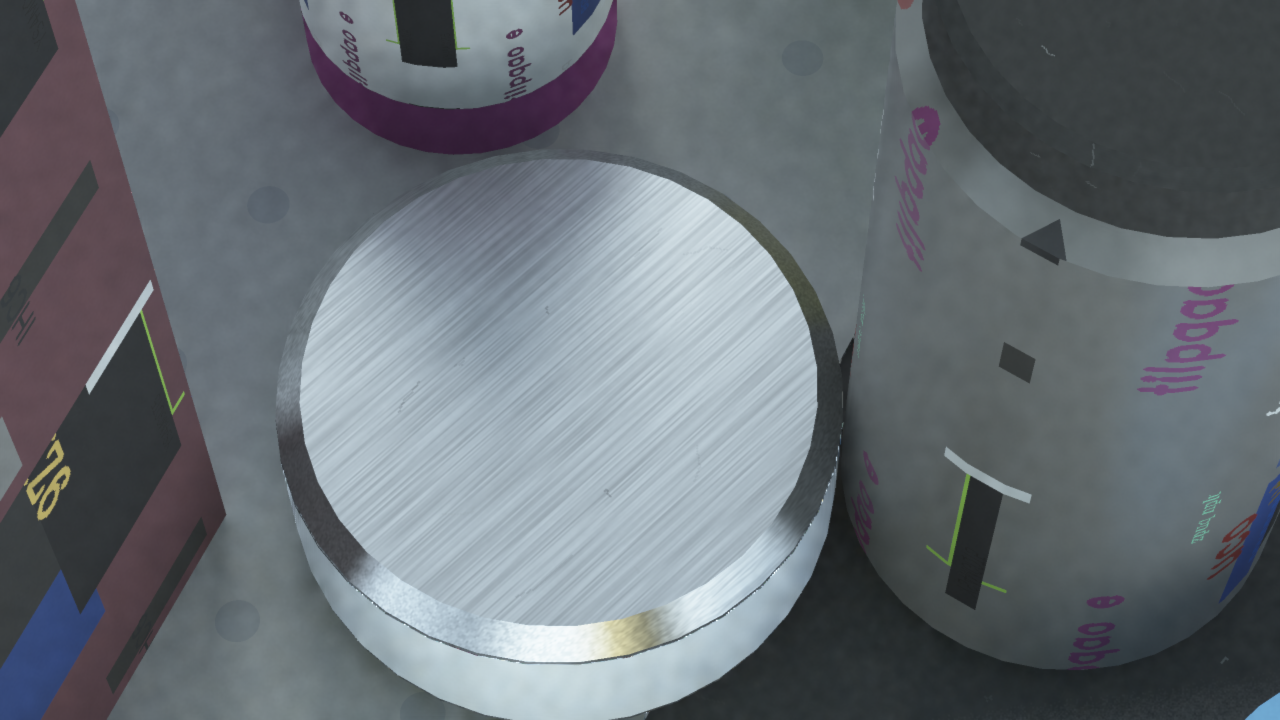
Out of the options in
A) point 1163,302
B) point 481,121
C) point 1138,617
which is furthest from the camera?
point 481,121

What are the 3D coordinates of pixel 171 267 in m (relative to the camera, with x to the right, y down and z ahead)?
(-0.076, -0.015, 0.536)

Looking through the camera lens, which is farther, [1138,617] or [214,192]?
[214,192]

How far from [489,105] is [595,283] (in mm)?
51

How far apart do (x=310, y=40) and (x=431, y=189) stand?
0.054m

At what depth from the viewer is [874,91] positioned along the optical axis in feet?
1.805

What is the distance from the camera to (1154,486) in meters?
0.438

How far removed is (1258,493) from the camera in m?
0.458

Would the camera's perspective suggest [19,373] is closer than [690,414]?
Yes

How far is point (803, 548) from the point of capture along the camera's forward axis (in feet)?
1.599

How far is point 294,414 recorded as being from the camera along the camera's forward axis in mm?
487

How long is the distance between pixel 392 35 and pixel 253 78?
46 mm

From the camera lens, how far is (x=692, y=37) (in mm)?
555

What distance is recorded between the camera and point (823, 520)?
1.626ft

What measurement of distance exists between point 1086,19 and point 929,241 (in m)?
0.043

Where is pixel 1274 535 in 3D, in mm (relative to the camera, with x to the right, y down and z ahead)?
(100, 28, 516)

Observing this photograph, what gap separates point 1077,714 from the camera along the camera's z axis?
503 mm
